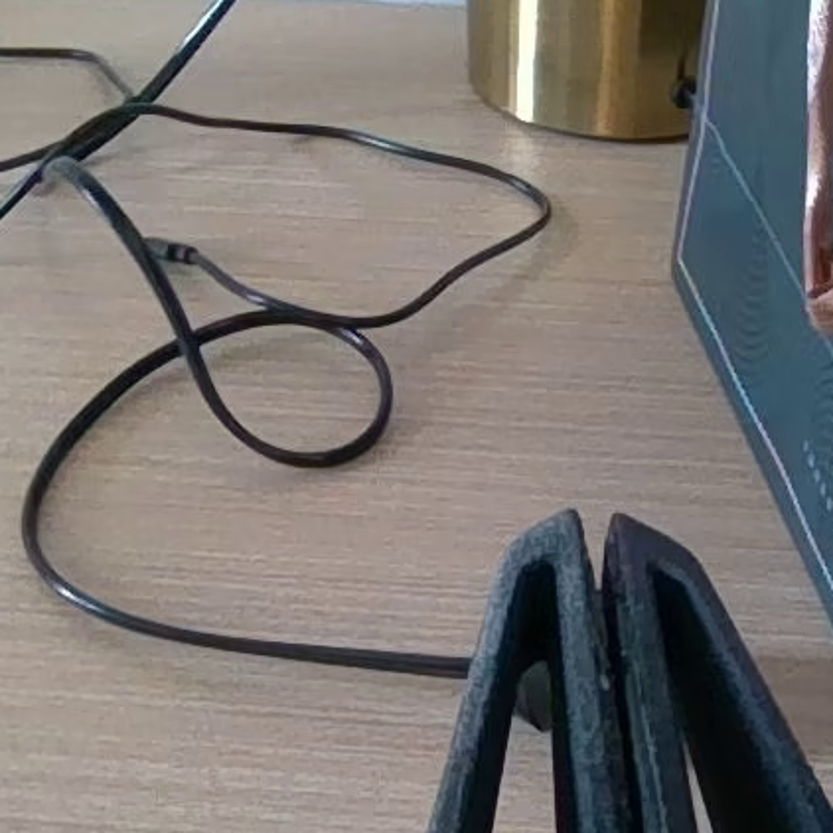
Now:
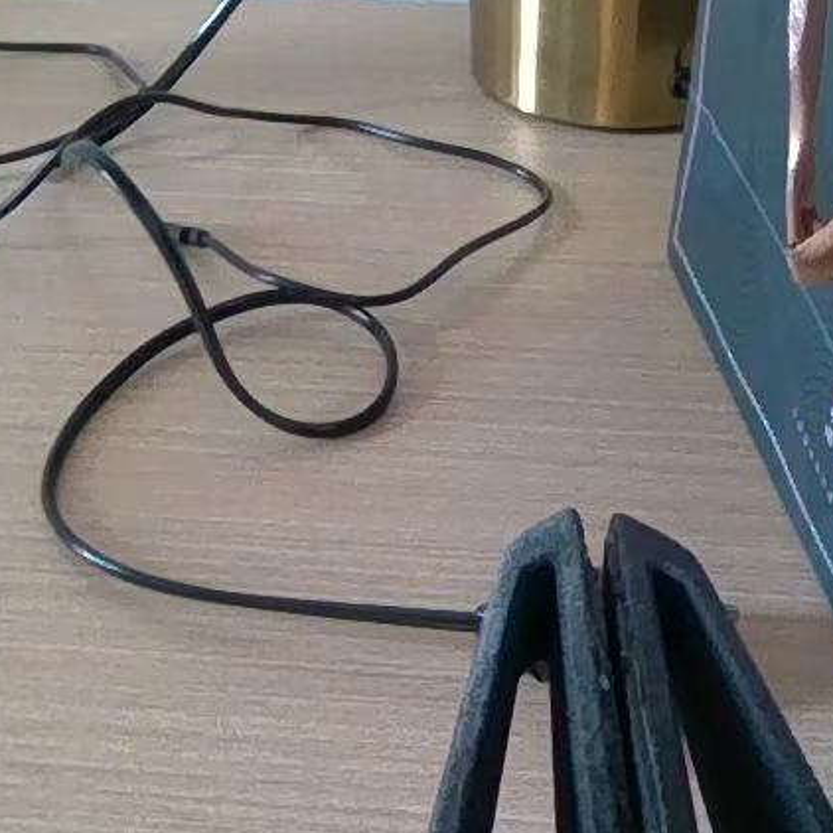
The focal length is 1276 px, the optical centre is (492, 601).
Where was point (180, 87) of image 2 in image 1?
[167, 96]
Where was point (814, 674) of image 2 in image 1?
[825, 720]
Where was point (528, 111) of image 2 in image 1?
[526, 120]
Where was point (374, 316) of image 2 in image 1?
[367, 338]
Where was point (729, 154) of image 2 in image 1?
[736, 174]
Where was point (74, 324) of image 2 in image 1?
[56, 345]
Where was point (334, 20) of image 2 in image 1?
[327, 24]
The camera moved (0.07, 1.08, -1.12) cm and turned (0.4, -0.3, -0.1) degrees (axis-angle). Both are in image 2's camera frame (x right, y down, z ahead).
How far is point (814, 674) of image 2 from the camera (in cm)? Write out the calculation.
In image 1: (825, 720)
Lens distortion: small
With the camera's turn undone = (825, 720) rotated by (-0.4, 0.3, 0.1) degrees = (832, 730)
Disparity in y = 730 - 674 = 56 px
Pixels from centre = 730 - 601 = 129 px
Depth = (focal length * move down - pixels from centre * move ahead) / disparity = (1276 * 1.08 - 129 * (-1.12)) / 56 = (1378.08 - (-144.48)) / 56 = 1522.56 / 56 = 27.2 cm
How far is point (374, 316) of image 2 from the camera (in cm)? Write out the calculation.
In image 1: (367, 338)
Lens distortion: small
With the camera's turn undone = (367, 338) rotated by (-0.4, 0.3, 0.1) degrees = (374, 347)
Disparity in y = 347 - 316 = 31 px
Pixels from centre = 347 - 601 = -254 px
Depth = (focal length * move down - pixels from centre * move ahead) / disparity = (1276 * 1.08 - (-254) * (-1.12)) / 31 = (1378.08 - 284.48) / 31 = 1093.6 / 31 = 35.3 cm
